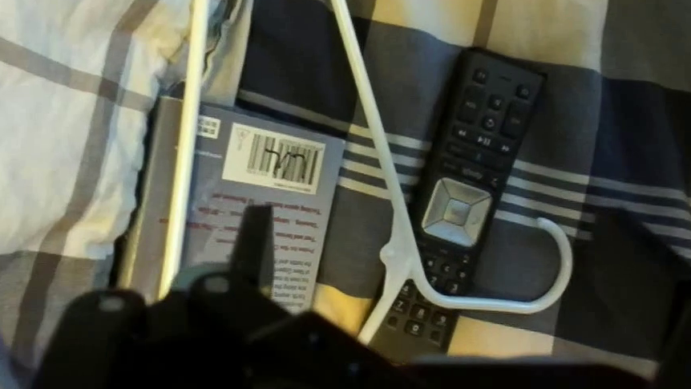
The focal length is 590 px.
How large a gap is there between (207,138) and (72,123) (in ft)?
0.213

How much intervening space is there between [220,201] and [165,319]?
0.180 metres

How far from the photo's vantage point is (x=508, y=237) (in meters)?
0.357

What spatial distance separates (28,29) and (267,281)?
151 millimetres

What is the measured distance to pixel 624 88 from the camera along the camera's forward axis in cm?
35.5

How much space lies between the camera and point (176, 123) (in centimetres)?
27.0

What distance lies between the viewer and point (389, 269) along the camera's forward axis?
316mm

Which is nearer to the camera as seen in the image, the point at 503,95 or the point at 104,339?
the point at 104,339

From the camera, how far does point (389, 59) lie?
0.332 metres

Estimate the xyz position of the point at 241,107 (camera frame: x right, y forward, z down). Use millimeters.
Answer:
(-58, 325, -49)

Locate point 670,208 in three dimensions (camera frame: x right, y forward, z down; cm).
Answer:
(19.1, 35.9, 0.8)

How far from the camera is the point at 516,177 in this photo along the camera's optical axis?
35.5 cm

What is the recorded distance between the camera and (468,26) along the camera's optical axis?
0.344m

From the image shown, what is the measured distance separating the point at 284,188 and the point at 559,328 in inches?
7.30

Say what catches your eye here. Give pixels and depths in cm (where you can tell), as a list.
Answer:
- white hanger [361,75]
- barcode [281,172]: 30.8 cm
- black remote [477,140]: 33.5 cm

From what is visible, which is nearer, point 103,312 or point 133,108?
point 103,312

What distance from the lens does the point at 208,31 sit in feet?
0.927

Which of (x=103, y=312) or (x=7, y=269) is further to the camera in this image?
(x=7, y=269)
